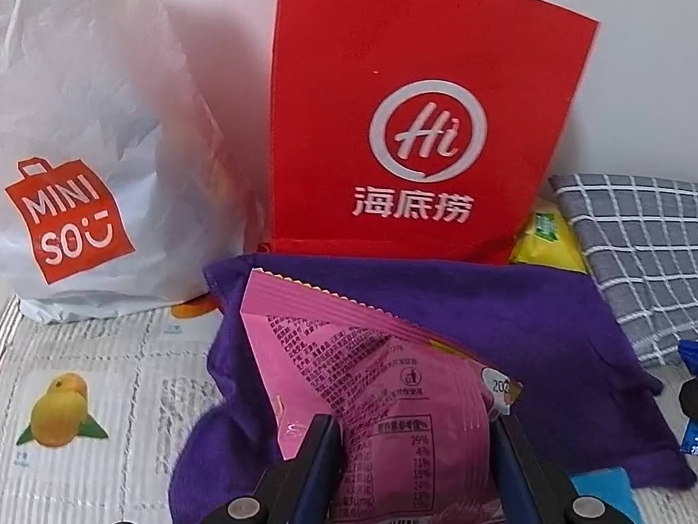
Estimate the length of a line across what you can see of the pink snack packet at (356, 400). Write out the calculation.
True size ≈ 6.3 cm
Edge pixels: (277, 424), (483, 363)
Apparent size = √((483 − 277)² + (424 − 363)²) = 215 px
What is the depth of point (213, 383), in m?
0.288
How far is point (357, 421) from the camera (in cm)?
11.0
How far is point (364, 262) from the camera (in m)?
0.361
